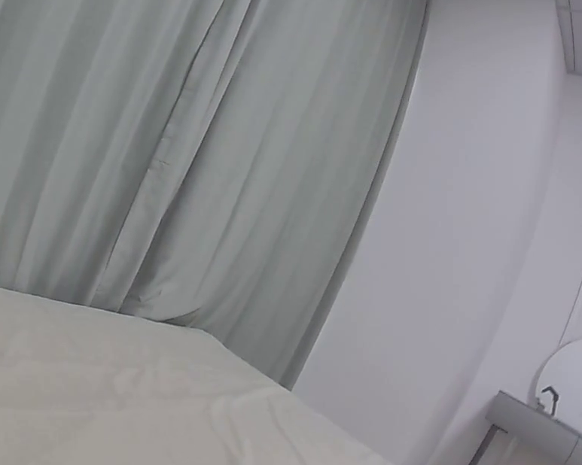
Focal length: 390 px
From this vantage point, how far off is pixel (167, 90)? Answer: I'd estimate 129.6 centimetres.
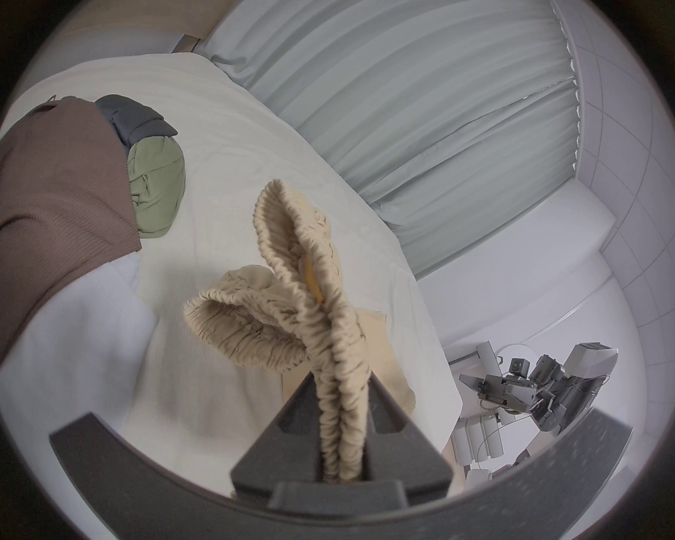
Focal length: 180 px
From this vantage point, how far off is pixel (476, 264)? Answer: I'd estimate 179.1 centimetres.
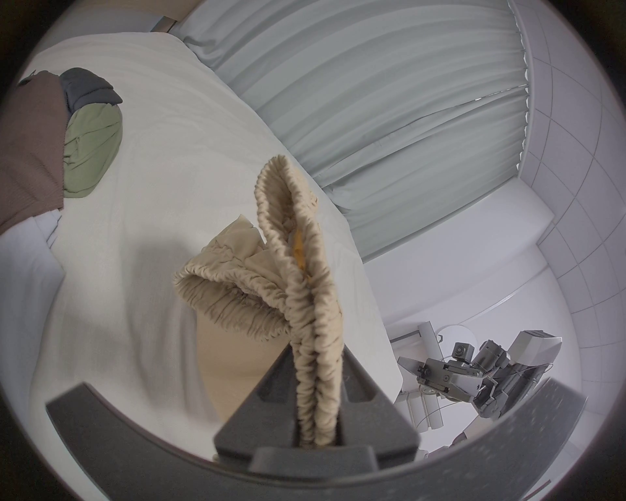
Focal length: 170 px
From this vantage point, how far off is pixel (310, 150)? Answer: I'd estimate 110.6 centimetres.
